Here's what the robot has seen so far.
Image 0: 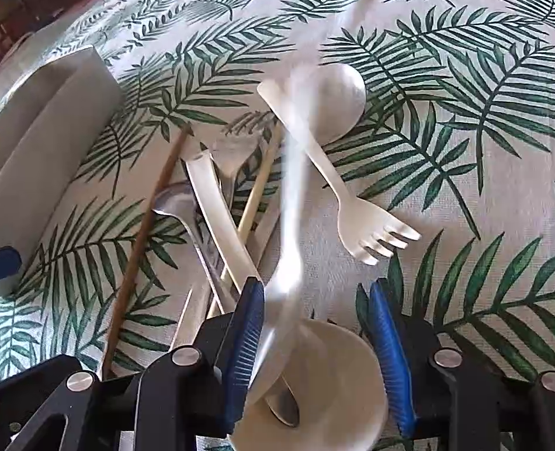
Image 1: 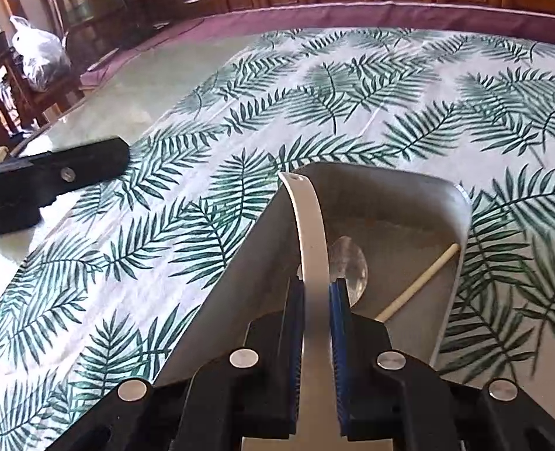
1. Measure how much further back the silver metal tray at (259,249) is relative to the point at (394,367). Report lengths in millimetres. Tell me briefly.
About 149 millimetres.
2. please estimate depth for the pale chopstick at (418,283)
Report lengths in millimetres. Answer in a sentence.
It's roughly 213 millimetres from the lens.
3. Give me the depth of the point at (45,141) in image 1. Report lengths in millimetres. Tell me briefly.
Approximately 619 millimetres.
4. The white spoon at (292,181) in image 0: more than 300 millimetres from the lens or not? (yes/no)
no
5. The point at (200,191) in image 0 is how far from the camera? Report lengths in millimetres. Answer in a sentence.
I'd estimate 160 millimetres.
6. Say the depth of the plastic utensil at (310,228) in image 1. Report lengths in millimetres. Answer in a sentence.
Its depth is about 137 millimetres.
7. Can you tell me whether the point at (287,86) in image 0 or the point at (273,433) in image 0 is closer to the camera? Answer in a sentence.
That would be the point at (273,433) in image 0.
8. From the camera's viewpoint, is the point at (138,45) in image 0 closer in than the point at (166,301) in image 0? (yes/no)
no
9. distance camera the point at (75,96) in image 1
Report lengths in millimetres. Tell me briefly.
About 1477 millimetres from the camera.
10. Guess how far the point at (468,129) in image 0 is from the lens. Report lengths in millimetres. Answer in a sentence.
It's roughly 159 millimetres from the lens.
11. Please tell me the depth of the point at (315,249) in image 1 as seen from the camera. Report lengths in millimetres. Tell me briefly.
Roughly 132 millimetres.
